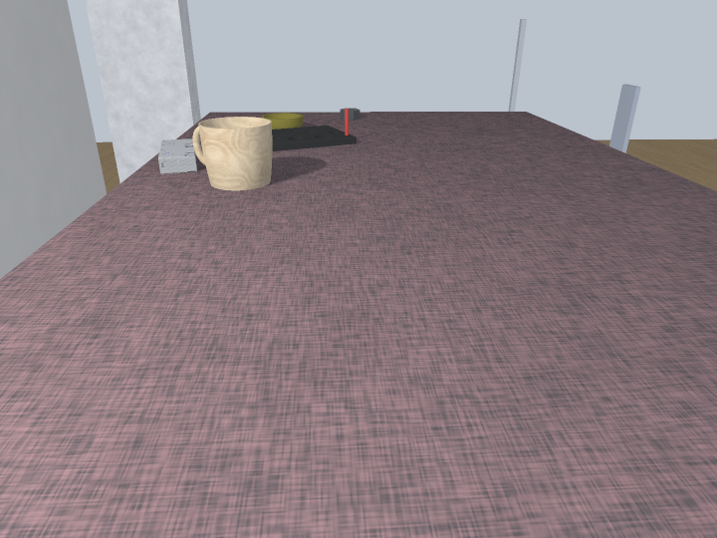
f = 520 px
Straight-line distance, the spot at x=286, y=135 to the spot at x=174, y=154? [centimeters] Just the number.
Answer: 24
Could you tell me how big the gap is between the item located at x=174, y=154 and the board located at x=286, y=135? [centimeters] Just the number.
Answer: 12
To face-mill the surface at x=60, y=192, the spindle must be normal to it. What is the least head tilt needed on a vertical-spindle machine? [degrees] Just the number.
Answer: 90
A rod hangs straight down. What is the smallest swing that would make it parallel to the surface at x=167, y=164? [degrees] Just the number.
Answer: 0
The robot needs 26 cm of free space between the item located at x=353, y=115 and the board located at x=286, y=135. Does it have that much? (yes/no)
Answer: No
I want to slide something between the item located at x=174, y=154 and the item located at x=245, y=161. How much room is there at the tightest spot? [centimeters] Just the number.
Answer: 2
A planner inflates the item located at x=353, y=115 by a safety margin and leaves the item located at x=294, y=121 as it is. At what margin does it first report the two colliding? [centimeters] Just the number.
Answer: 13
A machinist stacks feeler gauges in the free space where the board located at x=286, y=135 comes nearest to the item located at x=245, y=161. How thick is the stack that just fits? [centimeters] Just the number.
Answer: 14
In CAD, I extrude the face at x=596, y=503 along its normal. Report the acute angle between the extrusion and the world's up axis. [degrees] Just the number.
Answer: 0
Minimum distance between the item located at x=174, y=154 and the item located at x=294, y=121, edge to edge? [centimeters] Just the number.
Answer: 20
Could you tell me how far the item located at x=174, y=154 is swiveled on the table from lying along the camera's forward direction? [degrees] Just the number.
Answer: 17
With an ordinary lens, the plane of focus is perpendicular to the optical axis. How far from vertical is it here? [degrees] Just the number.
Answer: 25
